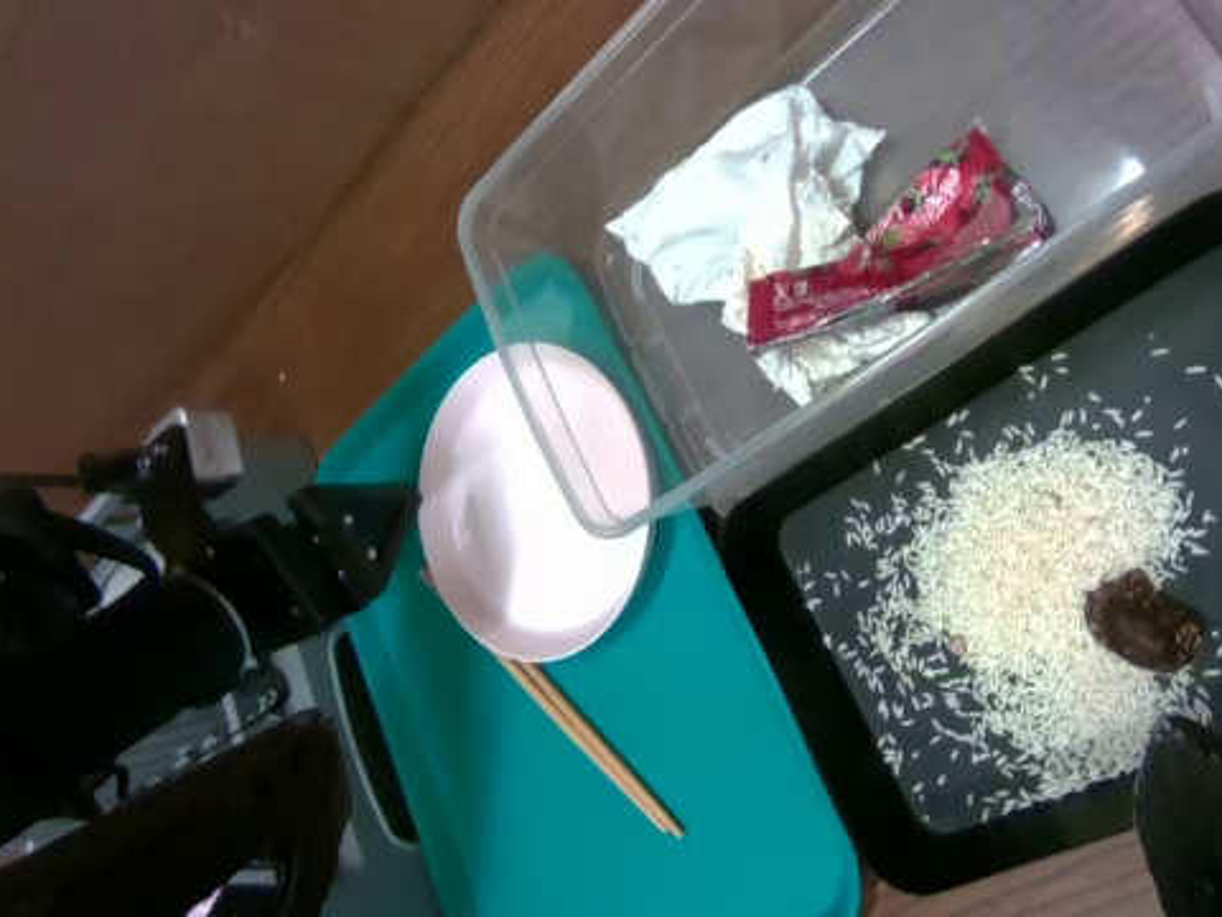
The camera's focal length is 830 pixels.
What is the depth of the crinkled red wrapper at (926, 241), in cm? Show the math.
True size ≈ 12.3 cm
Opposite edges: (774, 345), (1018, 179)
Size in the image = √((1018 − 774)² + (345 − 179)²) = 295 px
Depth = focal length × true size / size in the image = 830 × 12.3 / 295 = 34.6 cm
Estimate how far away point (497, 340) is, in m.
0.378
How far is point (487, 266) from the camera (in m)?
0.390
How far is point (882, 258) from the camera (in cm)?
35.7
